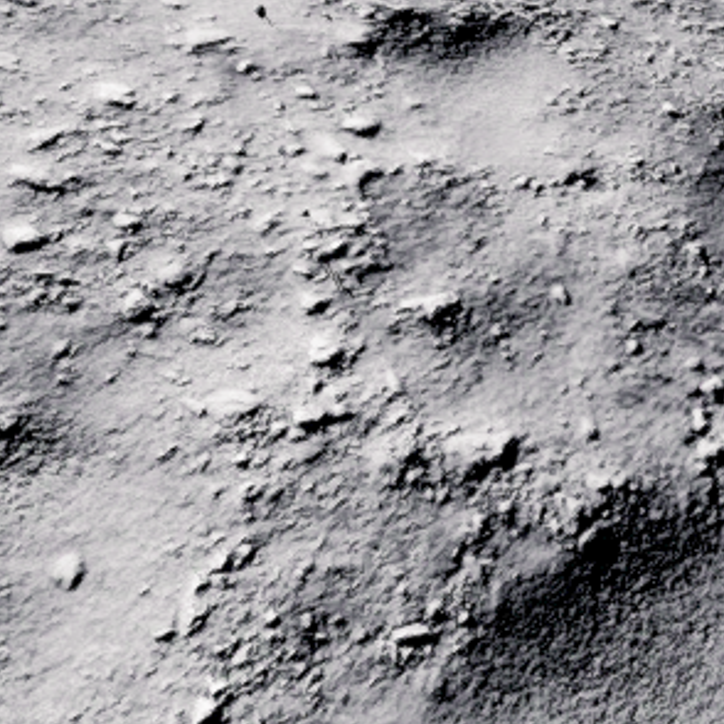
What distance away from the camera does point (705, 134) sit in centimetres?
270

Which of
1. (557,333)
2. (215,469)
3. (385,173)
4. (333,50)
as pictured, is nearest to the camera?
(215,469)

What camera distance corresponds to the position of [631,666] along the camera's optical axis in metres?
1.54

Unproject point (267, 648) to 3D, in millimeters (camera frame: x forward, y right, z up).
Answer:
(1483, -154, -514)

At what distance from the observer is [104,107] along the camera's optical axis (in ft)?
7.45

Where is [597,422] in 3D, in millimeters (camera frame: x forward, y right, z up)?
(1894, 593, -151)

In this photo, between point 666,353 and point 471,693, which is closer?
point 471,693

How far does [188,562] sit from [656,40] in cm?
267

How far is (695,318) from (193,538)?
147 centimetres

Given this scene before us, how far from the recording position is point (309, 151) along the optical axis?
230 centimetres

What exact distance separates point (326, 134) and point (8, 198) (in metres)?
0.82

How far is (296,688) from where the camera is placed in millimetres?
1447

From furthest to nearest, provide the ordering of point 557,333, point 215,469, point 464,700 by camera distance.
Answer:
point 557,333
point 215,469
point 464,700

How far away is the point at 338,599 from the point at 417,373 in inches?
23.0

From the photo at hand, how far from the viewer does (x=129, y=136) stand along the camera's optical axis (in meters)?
2.22

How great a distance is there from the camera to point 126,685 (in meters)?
1.43

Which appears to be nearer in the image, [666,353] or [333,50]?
[666,353]

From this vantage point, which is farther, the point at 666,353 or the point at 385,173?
the point at 385,173

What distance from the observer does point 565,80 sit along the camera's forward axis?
8.96 feet

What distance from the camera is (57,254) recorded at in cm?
197

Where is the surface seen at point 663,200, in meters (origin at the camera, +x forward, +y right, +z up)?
(2.44, 0.99, 0.53)

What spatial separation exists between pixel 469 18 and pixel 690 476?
6.18ft

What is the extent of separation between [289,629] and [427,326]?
816 mm
